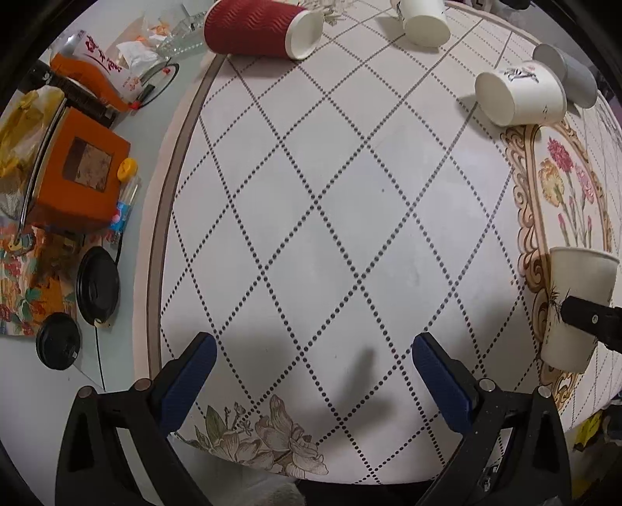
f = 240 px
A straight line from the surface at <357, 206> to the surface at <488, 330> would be 14 cm long.
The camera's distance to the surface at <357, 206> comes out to 16 cm.
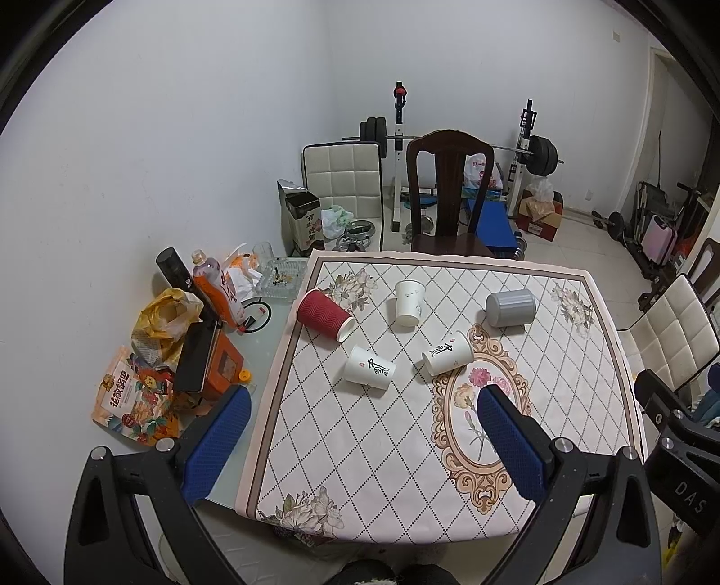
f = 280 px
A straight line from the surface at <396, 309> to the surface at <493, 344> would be 24 cm long.
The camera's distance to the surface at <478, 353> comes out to 56 cm.
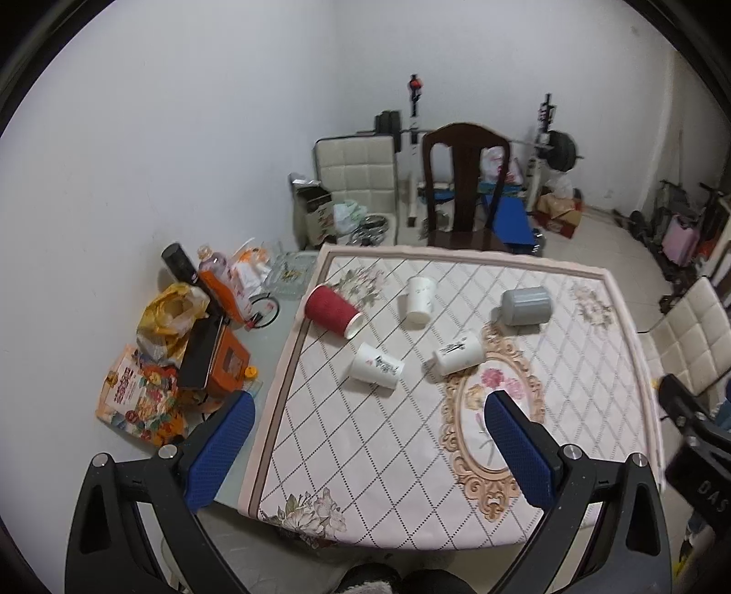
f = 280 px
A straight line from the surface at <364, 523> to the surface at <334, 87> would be 203 cm long.
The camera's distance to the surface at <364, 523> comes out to 36 cm.
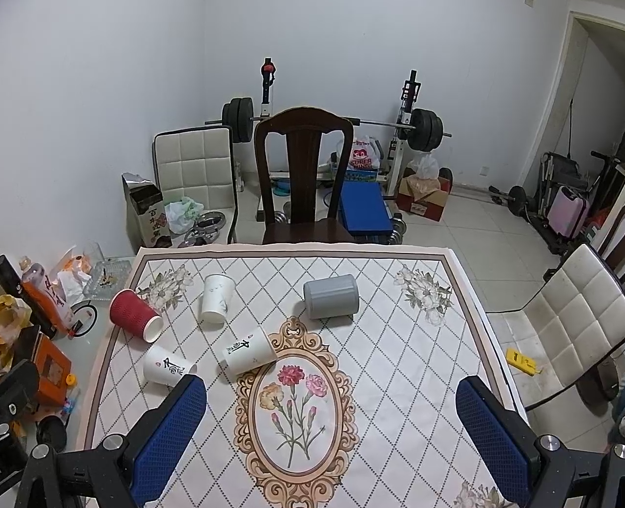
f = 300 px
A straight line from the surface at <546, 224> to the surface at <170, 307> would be 307 cm long.
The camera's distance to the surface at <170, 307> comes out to 63 cm.
